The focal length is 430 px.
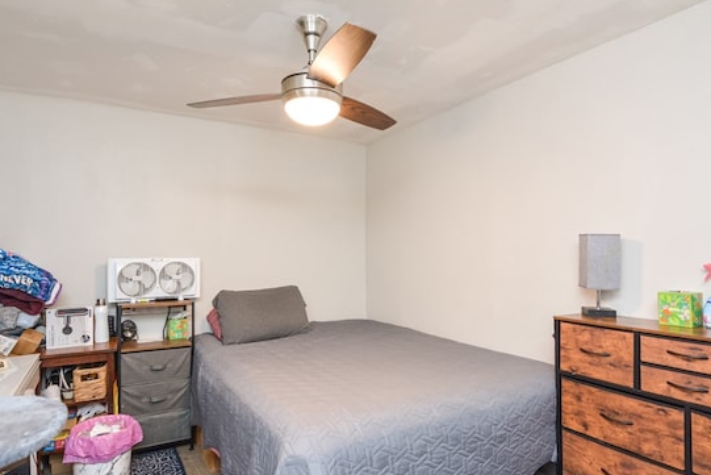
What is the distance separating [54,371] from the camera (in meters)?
2.74

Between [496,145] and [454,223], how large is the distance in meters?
0.64

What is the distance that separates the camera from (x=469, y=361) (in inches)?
98.1

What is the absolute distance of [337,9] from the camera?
6.40ft

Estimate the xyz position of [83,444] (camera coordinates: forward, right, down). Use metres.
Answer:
(2.27, -1.44, 1.09)

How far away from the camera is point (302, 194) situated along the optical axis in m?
4.03

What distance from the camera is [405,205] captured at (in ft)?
12.4

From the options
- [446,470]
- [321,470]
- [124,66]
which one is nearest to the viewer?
[321,470]

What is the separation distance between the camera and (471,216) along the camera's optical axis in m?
3.10

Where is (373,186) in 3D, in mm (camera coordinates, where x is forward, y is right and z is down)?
(4242, 179, -501)

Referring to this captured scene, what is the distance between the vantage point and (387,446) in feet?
5.22

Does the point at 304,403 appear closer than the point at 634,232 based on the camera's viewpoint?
Yes

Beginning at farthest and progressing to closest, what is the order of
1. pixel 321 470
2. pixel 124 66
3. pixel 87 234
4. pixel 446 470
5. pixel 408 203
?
pixel 408 203 > pixel 87 234 > pixel 124 66 > pixel 446 470 > pixel 321 470

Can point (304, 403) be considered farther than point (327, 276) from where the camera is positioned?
No

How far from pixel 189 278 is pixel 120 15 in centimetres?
180

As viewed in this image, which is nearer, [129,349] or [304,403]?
[304,403]

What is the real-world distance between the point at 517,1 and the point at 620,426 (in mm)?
1860

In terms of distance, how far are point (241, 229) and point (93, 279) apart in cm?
115

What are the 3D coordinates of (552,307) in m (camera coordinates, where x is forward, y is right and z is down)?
(2.53, 1.15, 0.41)

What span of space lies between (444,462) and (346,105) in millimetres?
1678

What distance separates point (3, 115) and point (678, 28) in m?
3.99

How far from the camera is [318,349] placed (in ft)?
9.42

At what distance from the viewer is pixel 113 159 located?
3.25 m
